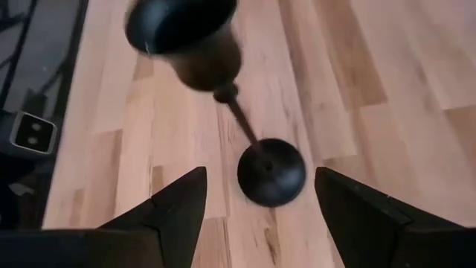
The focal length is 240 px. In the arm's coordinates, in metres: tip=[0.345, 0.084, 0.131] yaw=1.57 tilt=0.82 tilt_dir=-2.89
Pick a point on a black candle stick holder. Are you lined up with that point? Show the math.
Black candle stick holder: at (177, 29)
Going straight down, the gripper lands at: (292, 210)
Gap right in the image ≈ -0.014 m
Gap up in the image ≈ 0.028 m
Image right, in the arm's axes = (cos(yaw), sin(yaw)) = (cos(1.57), sin(1.57)) = (0.001, 1.000)
Image up, in the arm's axes = (-sin(yaw), cos(yaw)) = (-1.000, 0.001)
Move = gap right · image right + gap up · image up = -0.014 · (0.001, 1.000) + 0.028 · (-1.000, 0.001) = (-0.028, -0.014) m
Goal = tip + move = (0.345, 0.084) + (-0.028, -0.014) = (0.317, 0.070) m
Length of the move = √((-0.028)² + (-0.014)²) = 0.031 m
Lined up (within 0.02 m)? 0.031 ≥ 0.02, so no
